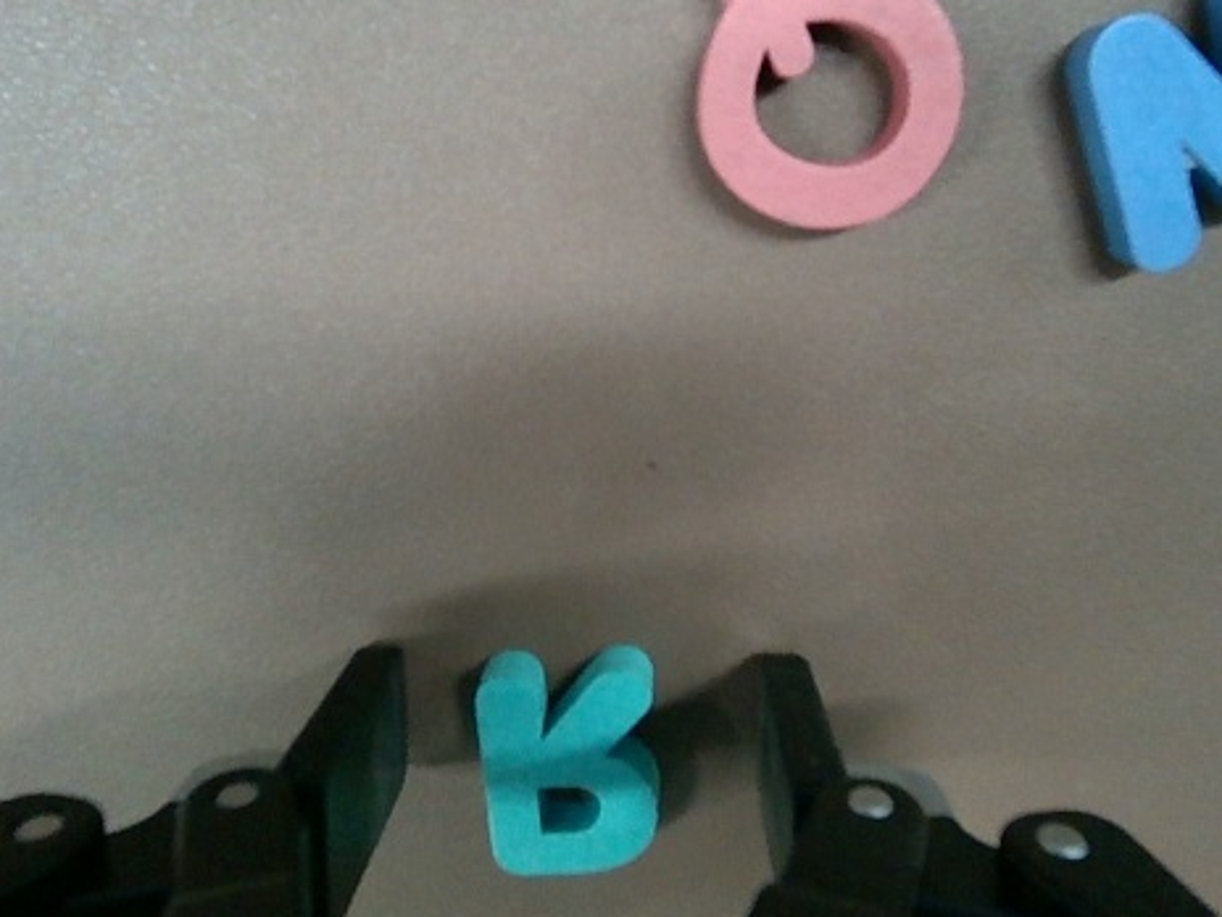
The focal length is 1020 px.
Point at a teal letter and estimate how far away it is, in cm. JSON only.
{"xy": [567, 760], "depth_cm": 14.4}
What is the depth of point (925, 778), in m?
0.15
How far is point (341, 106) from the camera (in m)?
0.13
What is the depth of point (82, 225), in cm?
13.6
